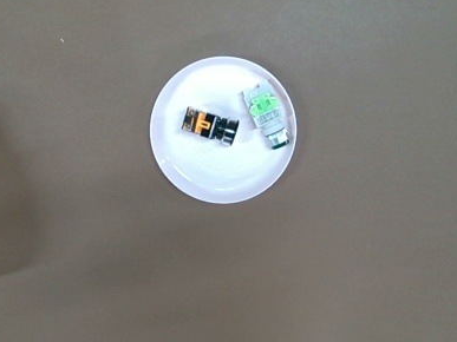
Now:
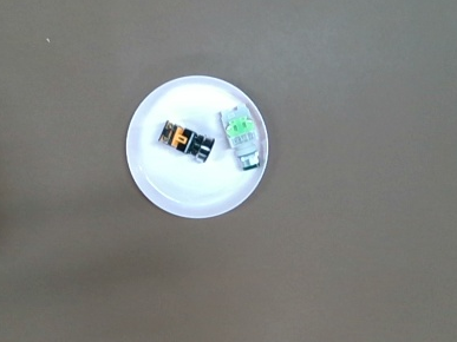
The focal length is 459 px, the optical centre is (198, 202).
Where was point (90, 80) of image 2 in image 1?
[108, 75]
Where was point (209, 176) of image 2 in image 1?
[237, 159]
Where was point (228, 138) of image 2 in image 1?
[253, 118]
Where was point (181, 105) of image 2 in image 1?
[201, 89]
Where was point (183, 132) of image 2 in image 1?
[205, 117]
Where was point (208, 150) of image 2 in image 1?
[233, 132]
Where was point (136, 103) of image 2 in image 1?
[155, 92]
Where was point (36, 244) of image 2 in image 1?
[75, 243]
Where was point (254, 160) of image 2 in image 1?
[283, 138]
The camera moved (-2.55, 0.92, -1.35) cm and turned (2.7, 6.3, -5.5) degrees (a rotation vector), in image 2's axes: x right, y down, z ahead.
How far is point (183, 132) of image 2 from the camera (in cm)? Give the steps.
Match in image 1: (205, 117)
Lens distortion: small
With the camera's turn undone = (205, 117) rotated by (-2.7, -6.3, 5.5) degrees = (162, 138)
Disparity in x = 162 − 183 = -21 px
Pixels from centre = 162 − 198 = -36 px
Depth = (focal length × move right − pixels from centre × move ahead) / disparity = (459 × (-2.55) − (-36) × (-1.35)) / (-21) = (-1170.45 − 48.6) / (-21) = -1219.05 / (-21) = 58.0 cm
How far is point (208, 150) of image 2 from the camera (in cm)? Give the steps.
Match in image 1: (233, 132)
Lens distortion: small
With the camera's turn undone = (233, 132) rotated by (-2.7, -6.3, 5.5) degrees = (188, 155)
Disparity in x = 188 − 208 = -20 px
Pixels from centre = 188 − 198 = -10 px
Depth = (focal length × move right − pixels from centre × move ahead) / disparity = (459 × (-2.55) − (-10) × (-1.35)) / (-20) = (-1170.45 − 13.5) / (-20) = -1183.95 / (-20) = 59.2 cm
